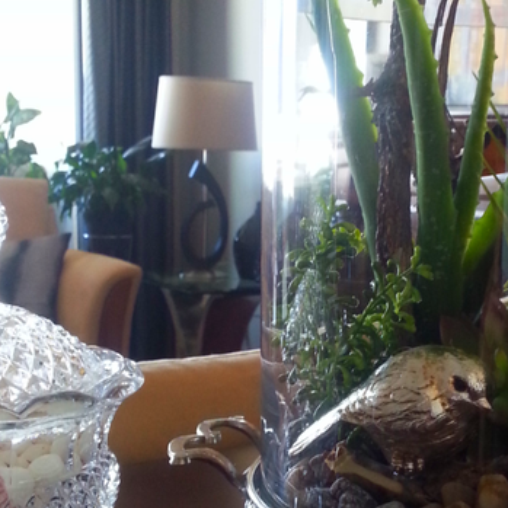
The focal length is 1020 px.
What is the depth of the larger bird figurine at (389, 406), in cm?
45.3
